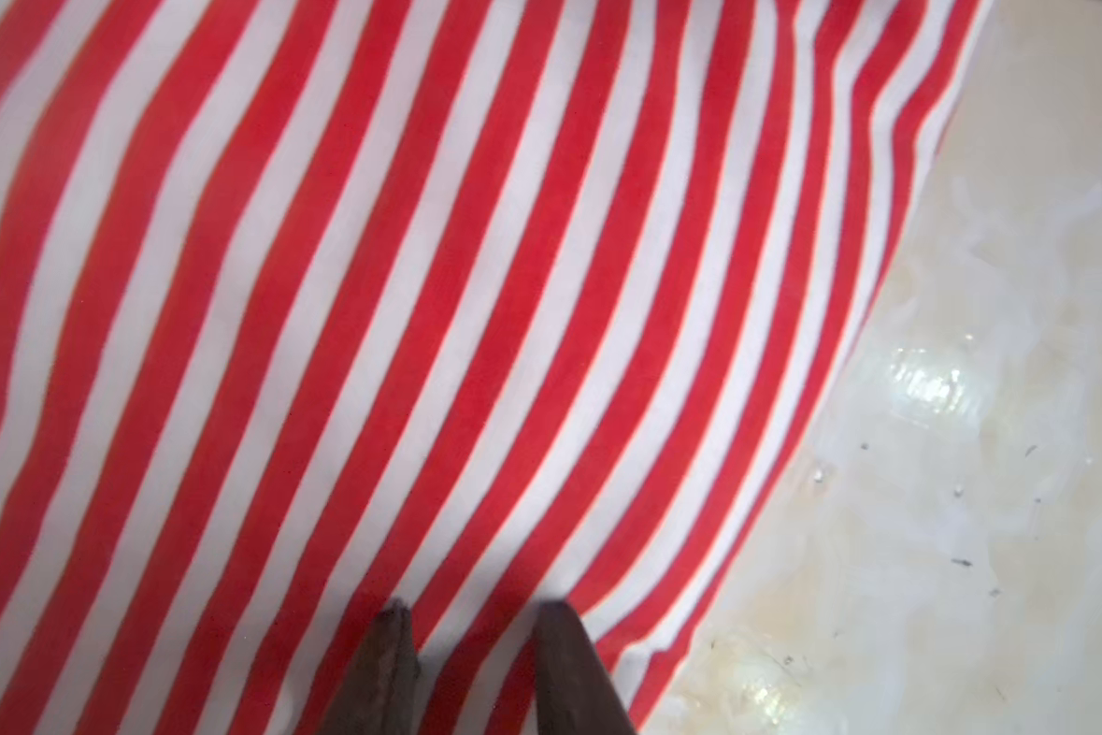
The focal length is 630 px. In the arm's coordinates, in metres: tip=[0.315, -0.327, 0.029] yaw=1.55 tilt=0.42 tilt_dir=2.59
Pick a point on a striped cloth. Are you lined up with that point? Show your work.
Striped cloth: at (229, 222)
Going straight down, the gripper lands at: (456, 664)
Offset right in the picture ≈ -0.029 m
Offset up in the picture ≈ 0.061 m
Picture right, in the arm's axes = (cos(yaw), sin(yaw)) = (cos(1.55), sin(1.55)) = (0.021, 1.000)
Picture up, in the arm's axes = (-sin(yaw), cos(yaw)) = (-1.000, 0.021)
Move = offset right · picture right + offset up · picture up = -0.029 · (0.021, 1.000) + 0.061 · (-1.000, 0.021) = (-0.062, -0.028) m
Goal = tip + move = (0.315, -0.327) + (-0.062, -0.028) = (0.253, -0.355) m
Distance to move = √((-0.062)² + (-0.028)²) = 0.068 m
Lined up (within 0.02 m)? 0.068 ≥ 0.02, so no
